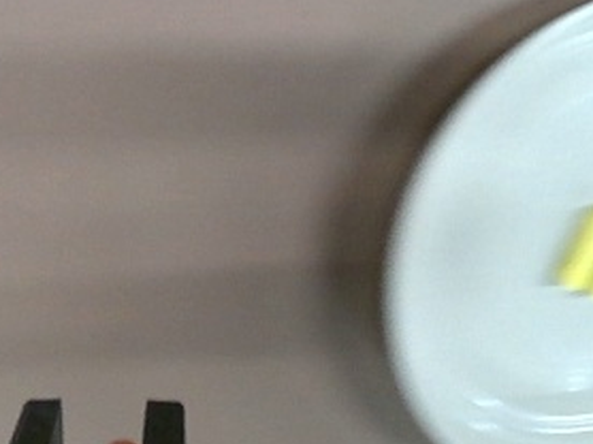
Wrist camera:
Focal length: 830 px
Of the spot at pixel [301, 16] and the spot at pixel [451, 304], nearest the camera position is the spot at pixel [301, 16].
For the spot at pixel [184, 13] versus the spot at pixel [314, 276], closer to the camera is the spot at pixel [184, 13].
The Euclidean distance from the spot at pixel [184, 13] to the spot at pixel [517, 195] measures 13.9 cm.
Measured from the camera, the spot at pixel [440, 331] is 32.1 cm away.
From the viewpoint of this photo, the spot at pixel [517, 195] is 31.6 cm away.
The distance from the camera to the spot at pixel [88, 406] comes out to 29.8 cm.
